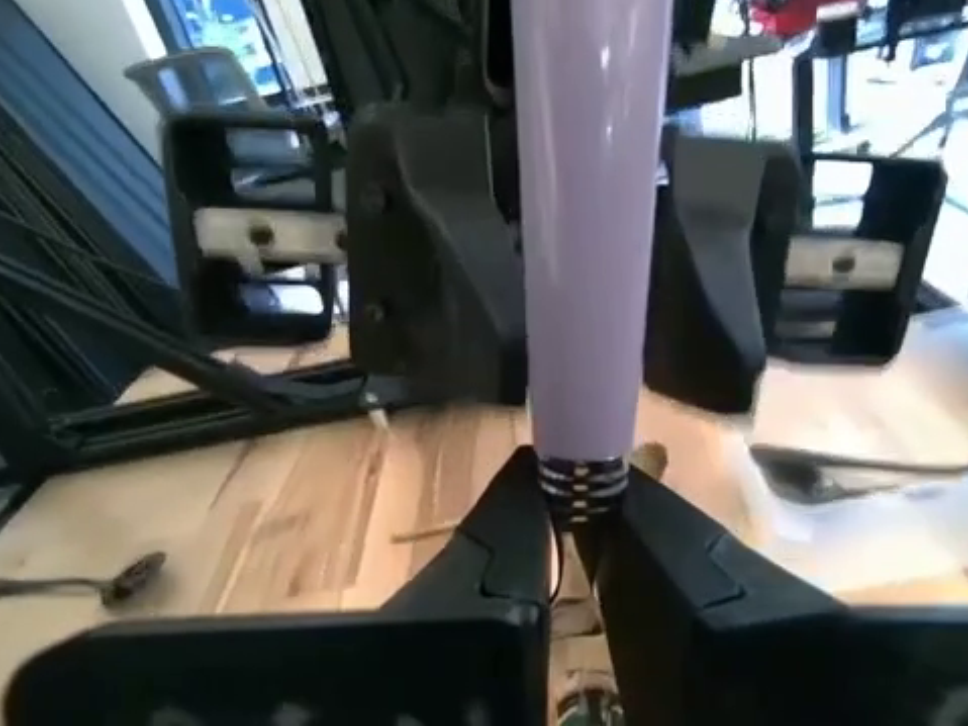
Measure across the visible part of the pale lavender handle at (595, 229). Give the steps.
Real span ≈ 1.5 cm
Endpoints: (524, 229), (651, 229)
Span in pixels = 651 − 524 = 127 px
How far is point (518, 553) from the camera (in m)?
0.068
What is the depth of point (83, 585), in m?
0.429
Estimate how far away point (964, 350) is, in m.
0.395
